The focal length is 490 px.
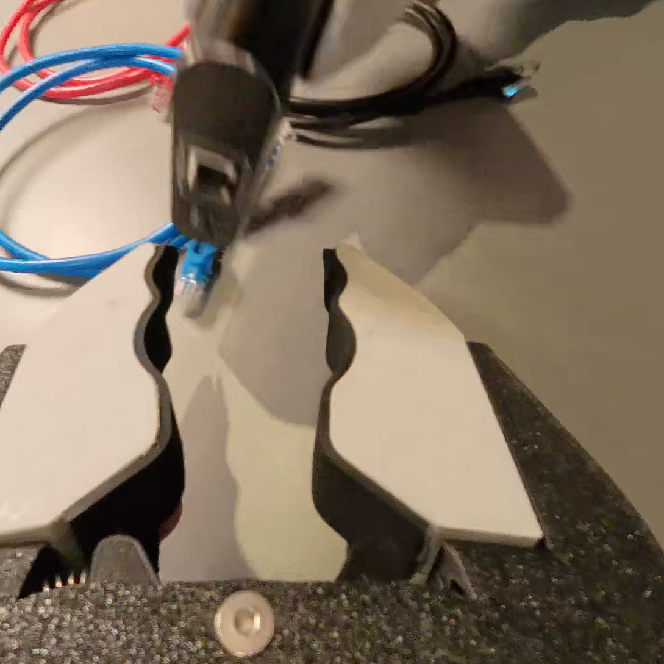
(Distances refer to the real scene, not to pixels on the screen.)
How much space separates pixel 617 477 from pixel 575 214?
107mm

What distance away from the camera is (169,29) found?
29.0 cm

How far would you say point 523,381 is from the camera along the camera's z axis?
18.8 cm

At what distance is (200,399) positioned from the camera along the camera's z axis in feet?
0.59

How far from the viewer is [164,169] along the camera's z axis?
23.3 cm

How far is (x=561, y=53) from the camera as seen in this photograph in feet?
0.90

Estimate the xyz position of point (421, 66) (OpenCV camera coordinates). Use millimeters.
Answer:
(45, -147, 269)

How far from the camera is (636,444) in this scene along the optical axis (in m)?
0.18

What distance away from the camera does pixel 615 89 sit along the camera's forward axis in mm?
260

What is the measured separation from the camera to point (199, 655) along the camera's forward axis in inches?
1.92

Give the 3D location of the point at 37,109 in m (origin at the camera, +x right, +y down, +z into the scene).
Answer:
(-0.175, -0.132, 0.253)

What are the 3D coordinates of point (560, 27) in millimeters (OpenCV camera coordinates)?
(122, -171, 284)

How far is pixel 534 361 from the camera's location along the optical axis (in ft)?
0.63
